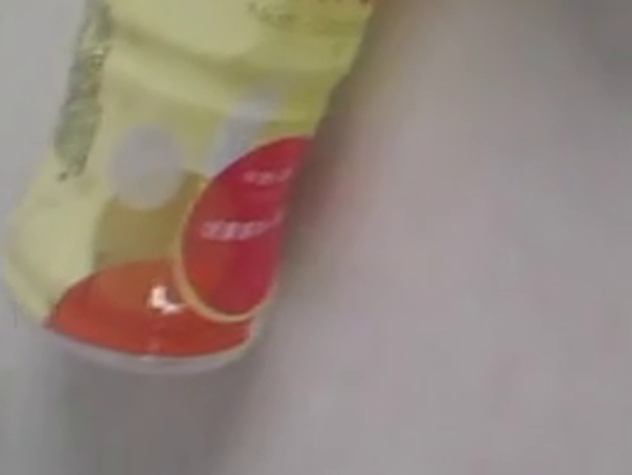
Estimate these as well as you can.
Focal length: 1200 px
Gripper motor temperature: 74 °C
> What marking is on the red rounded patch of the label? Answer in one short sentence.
It has blurry white lettering on it.
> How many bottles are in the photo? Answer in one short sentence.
There is one bottle.
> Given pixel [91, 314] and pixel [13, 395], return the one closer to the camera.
Pixel [91, 314]
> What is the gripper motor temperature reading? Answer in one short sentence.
The gripper motor temperature is 74 °C.
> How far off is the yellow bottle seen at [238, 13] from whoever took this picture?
~24.8cm
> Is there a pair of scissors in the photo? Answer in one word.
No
